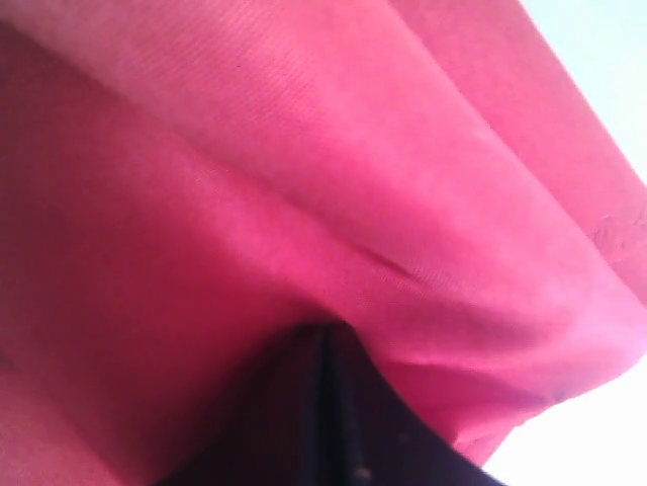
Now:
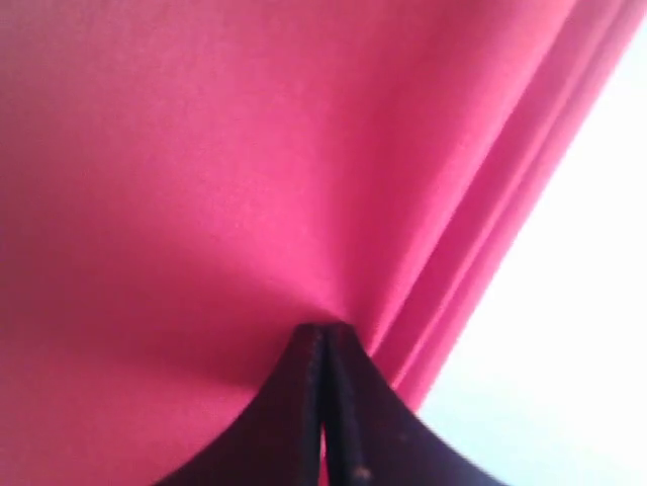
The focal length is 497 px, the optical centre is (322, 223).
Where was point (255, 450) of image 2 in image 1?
on the gripper
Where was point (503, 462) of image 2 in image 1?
out of view
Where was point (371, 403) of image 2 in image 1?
on the gripper
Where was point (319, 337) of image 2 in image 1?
on the gripper
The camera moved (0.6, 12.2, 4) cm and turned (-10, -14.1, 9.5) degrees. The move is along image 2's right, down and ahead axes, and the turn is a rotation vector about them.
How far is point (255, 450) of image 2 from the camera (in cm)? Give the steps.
Match in image 1: it moves with the camera, so can't triangulate
Estimated depth ≈ 6.8 cm
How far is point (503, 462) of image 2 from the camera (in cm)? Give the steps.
Match in image 1: out of view, so can't triangulate
Estimated depth ≈ 13.7 cm
